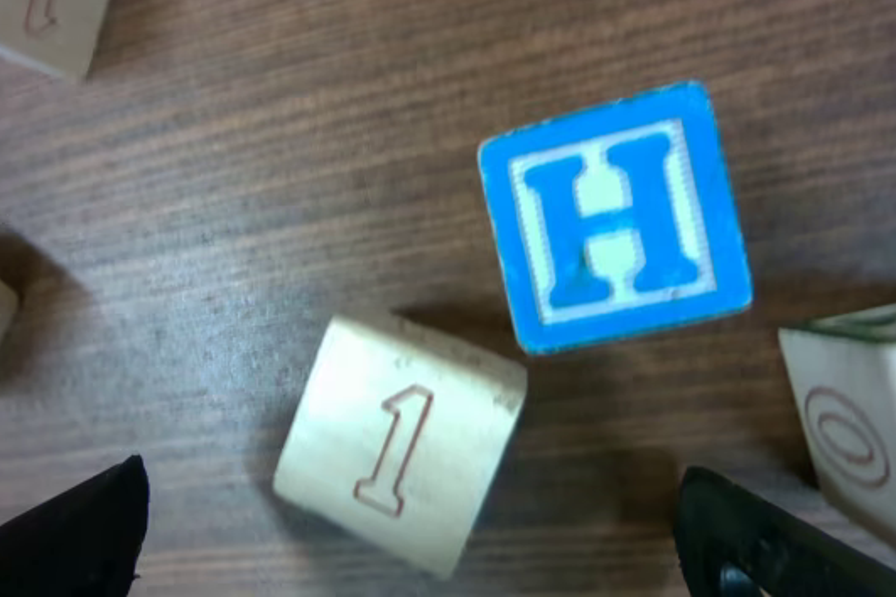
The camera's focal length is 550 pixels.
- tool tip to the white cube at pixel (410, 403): 2.1 cm
